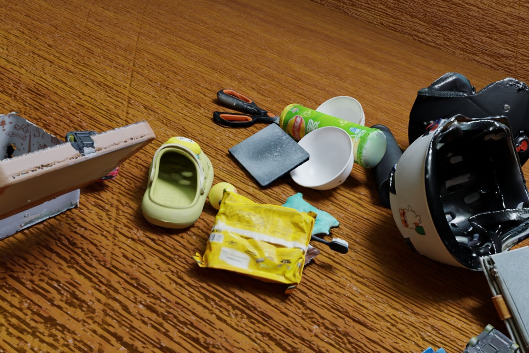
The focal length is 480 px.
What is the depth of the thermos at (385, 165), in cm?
92.8
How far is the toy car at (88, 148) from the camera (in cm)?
66.8
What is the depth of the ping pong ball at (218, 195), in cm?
68.1
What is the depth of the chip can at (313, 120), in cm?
90.4
